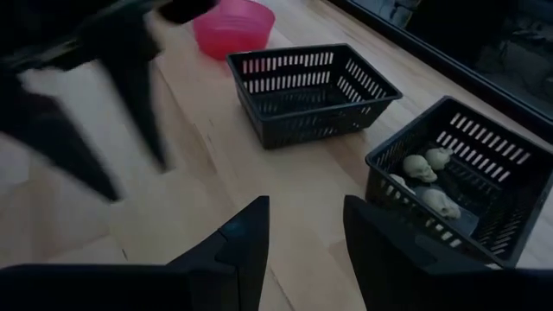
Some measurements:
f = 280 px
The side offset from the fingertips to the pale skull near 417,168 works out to 120 millimetres to the right.
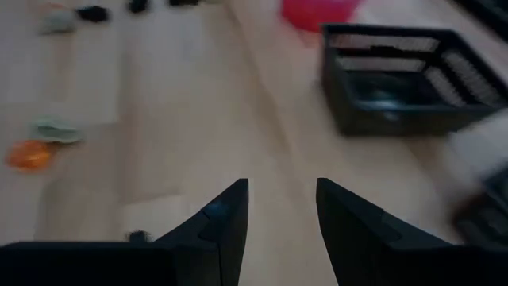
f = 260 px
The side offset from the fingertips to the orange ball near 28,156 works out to 175 millimetres to the left.
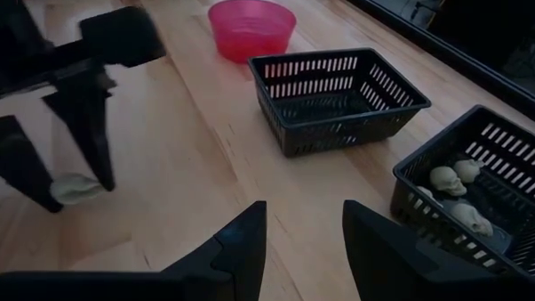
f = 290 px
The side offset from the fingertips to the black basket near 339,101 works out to 64 millimetres to the right.
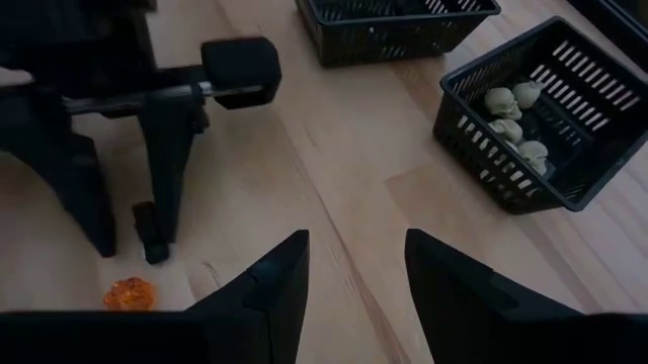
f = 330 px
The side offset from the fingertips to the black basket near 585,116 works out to 210 millimetres to the right.
